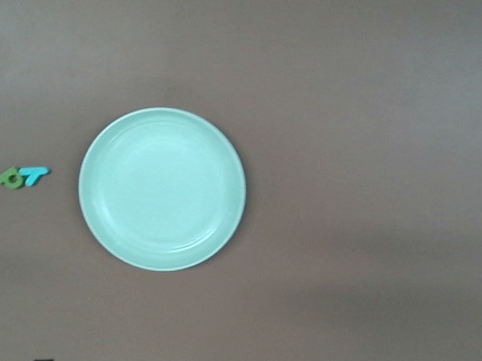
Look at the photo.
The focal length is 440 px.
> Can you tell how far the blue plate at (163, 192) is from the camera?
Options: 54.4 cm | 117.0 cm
54.4 cm
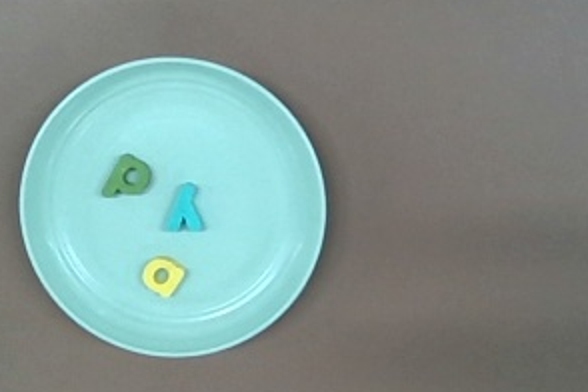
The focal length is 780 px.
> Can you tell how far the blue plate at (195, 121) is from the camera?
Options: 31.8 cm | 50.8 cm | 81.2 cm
50.8 cm
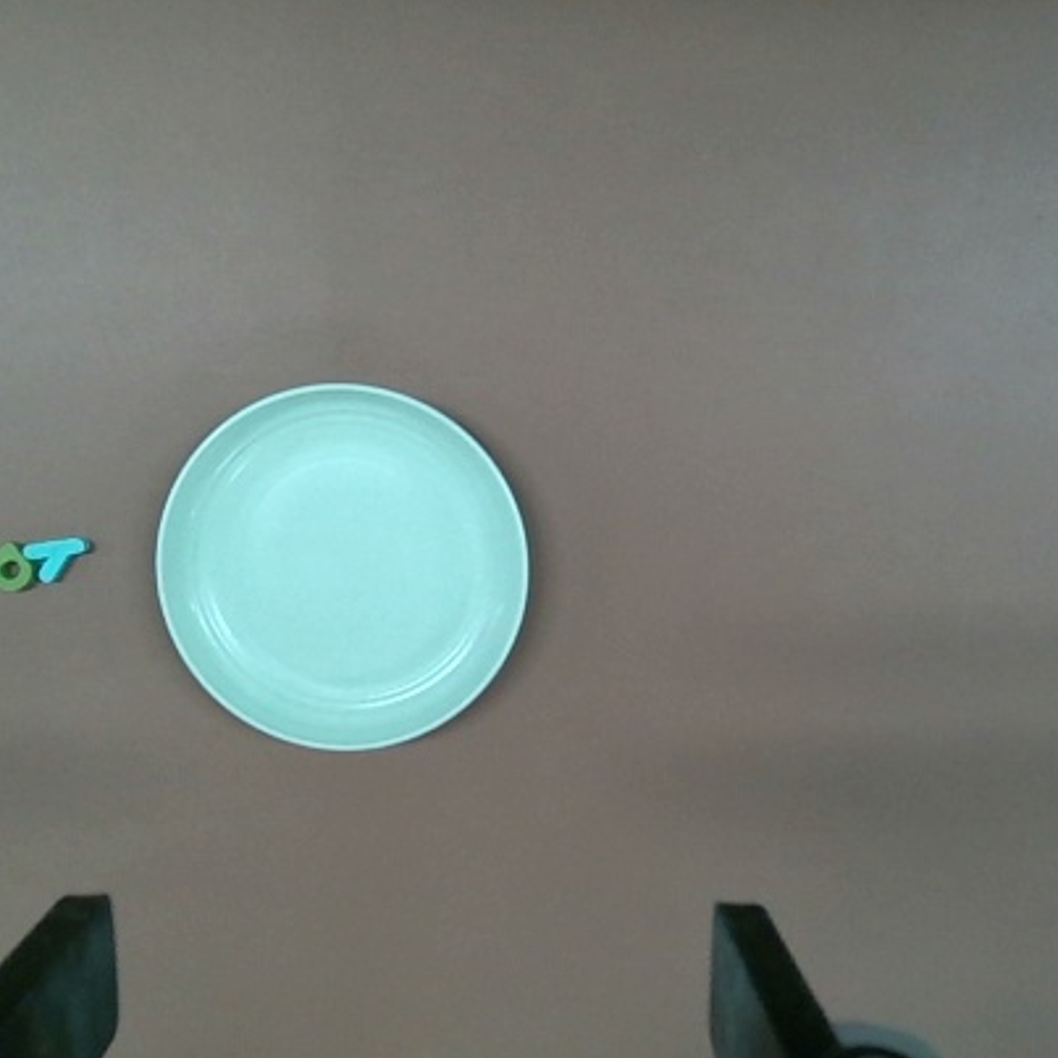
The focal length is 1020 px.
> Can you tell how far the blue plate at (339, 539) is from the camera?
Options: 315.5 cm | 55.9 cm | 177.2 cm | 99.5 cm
55.9 cm
